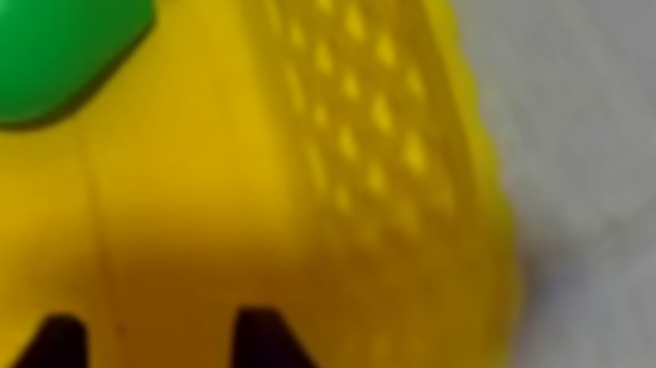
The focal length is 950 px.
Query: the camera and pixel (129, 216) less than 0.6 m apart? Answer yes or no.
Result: yes
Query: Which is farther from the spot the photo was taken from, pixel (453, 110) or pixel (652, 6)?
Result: pixel (652, 6)
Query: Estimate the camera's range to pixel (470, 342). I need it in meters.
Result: 0.197
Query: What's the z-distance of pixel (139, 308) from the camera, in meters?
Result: 0.279
